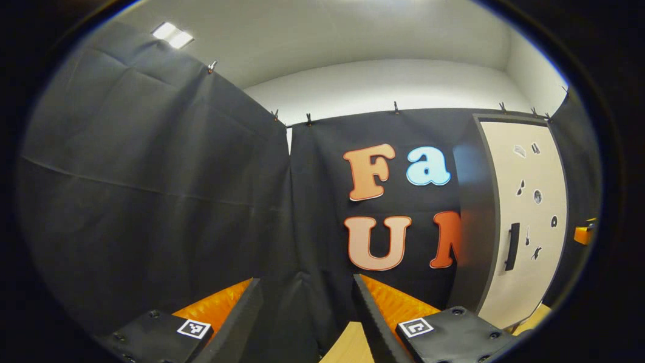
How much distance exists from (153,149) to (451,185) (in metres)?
1.213

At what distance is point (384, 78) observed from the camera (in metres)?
1.703

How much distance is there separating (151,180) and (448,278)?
48.60 inches

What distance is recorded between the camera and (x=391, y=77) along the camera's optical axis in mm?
1681

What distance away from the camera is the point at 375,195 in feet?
3.214

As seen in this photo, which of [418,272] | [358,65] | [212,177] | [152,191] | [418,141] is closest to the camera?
[152,191]

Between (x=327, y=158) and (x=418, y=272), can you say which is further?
(x=327, y=158)

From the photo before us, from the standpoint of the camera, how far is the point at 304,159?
3.842 ft

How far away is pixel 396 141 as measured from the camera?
1021 millimetres

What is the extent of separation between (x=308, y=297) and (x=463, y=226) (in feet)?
2.909

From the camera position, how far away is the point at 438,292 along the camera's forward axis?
0.671 meters

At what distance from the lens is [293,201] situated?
1096 millimetres

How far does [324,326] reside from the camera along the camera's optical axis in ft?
2.808

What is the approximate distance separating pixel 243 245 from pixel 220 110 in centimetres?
63.1

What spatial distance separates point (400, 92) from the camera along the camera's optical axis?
1612 mm

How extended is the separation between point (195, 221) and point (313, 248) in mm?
684

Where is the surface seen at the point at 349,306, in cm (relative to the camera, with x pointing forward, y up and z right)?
(86.0, -77.3, 16.7)

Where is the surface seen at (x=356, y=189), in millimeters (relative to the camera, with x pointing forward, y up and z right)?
(1030, -47, 185)

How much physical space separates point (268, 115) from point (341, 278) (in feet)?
3.680

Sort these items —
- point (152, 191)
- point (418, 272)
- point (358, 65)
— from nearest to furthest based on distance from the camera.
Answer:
1. point (152, 191)
2. point (418, 272)
3. point (358, 65)

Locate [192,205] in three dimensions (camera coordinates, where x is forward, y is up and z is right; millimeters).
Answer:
(504, -83, -403)

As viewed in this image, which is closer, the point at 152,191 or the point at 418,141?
the point at 152,191

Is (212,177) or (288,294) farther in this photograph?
(288,294)
